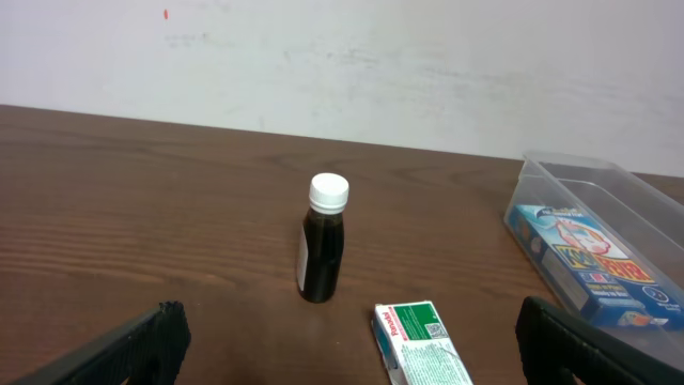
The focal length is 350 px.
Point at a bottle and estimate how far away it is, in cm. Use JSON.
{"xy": [322, 241], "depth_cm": 27.7}
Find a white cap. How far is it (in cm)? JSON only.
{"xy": [328, 193], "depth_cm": 25.9}
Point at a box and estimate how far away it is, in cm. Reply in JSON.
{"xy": [421, 358], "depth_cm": 24.2}
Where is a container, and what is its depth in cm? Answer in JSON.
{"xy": [585, 185], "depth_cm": 44.1}
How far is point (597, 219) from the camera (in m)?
0.316
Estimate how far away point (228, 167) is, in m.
0.493
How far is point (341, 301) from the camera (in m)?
0.317
